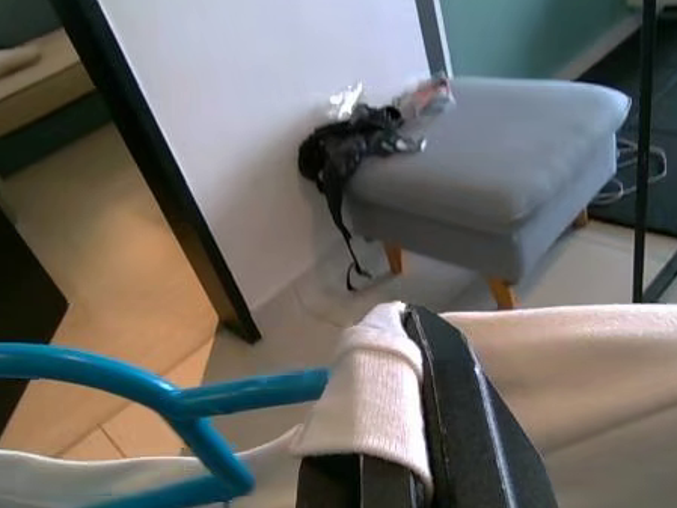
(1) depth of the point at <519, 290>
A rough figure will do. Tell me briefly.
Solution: About 1326 mm.
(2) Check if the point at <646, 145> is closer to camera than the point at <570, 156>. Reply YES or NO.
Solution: YES
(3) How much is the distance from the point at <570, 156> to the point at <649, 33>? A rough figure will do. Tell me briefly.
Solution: They're about 405 mm apart.
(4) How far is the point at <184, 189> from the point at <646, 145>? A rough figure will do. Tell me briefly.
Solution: The distance is about 816 mm.
